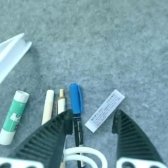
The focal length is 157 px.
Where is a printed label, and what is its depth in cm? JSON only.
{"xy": [104, 110], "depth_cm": 19.0}
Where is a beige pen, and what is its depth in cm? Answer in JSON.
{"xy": [61, 103], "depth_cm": 21.6}
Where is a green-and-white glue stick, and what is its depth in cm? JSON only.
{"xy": [12, 118], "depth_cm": 22.6}
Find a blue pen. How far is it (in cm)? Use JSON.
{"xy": [76, 96], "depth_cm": 20.9}
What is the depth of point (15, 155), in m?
0.079
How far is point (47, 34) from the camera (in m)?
0.240
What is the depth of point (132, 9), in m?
0.206
